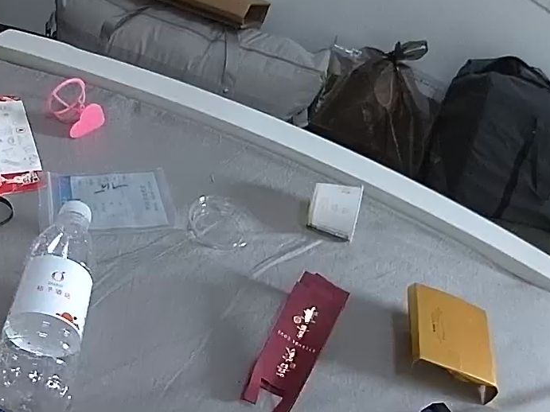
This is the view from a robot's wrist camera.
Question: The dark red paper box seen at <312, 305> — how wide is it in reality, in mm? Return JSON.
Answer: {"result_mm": 47}

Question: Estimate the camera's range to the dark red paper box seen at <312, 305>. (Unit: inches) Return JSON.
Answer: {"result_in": 17.9}

